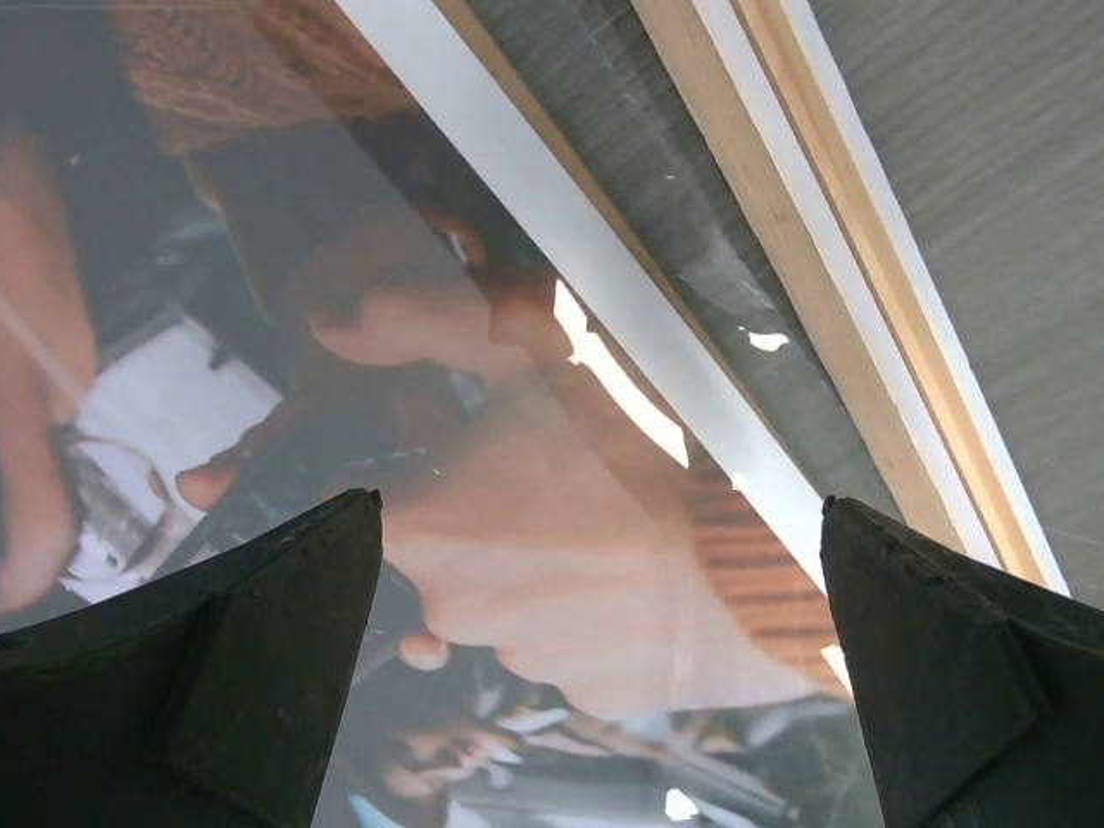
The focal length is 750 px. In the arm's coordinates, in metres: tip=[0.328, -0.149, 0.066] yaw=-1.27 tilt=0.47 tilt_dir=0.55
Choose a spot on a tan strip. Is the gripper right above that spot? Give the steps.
Tan strip: pixel (853, 197)
Going straight down, the gripper lands at: (624, 415)
Error right in the picture ≈ 0.051 m
Error up in the picture ≈ 0.055 m
Picture right, in the arm's axes = (cos(yaw), sin(yaw)) = (cos(-1.27), sin(-1.27)) = (0.296, -0.955)
Picture up, in the arm's axes = (-sin(yaw), cos(yaw)) = (0.955, 0.296)
Move = error right · picture right + error up · picture up = 0.051 · (0.296, -0.955) + 0.055 · (0.955, 0.296) = (0.068, -0.032) m
Target = tip + move = (0.328, -0.149) + (0.068, -0.032) = (0.396, -0.181) m
Distance to move = √(0.068² + (-0.032)²) = 0.075 m
Lined up (within 0.02 m)? 0.075 ≥ 0.02, so no
